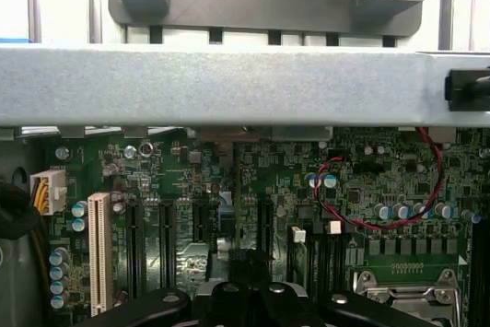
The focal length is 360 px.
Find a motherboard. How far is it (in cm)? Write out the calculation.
Location: (197, 197)
Opposite edges: (47, 228), (473, 231)
Apparent size = sqrt((473 - 47)^2 + (231 - 228)^2) = 426 px
Real size ≈ 27.4 cm
Distance = focal length * real size / apparent size = 360 * 27.4 / 426 = 23.2 cm
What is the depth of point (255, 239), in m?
0.230
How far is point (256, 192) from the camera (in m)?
0.230
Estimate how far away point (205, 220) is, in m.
0.225
